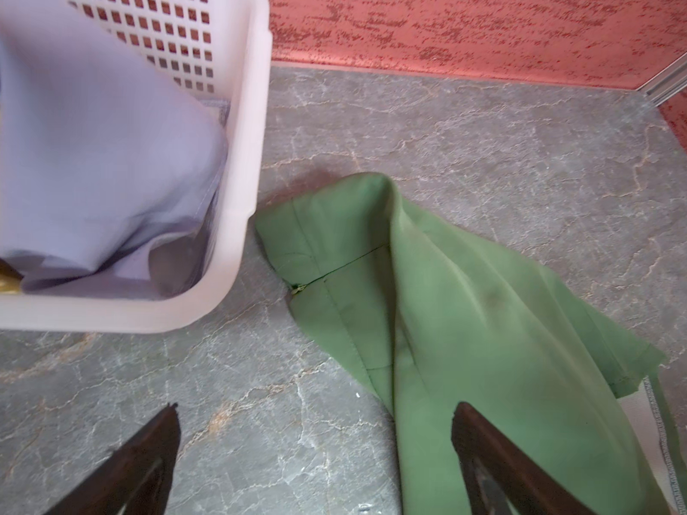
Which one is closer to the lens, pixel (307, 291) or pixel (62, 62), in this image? Pixel (62, 62)
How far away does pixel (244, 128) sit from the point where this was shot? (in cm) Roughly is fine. Approximately 17 cm
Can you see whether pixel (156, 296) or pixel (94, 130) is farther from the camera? Pixel (156, 296)
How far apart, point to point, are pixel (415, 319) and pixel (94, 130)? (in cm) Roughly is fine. Approximately 19 cm
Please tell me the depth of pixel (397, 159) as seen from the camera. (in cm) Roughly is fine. Approximately 34 cm
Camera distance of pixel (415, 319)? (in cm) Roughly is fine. Approximately 19 cm
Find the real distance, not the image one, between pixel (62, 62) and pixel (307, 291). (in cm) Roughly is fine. Approximately 19 cm
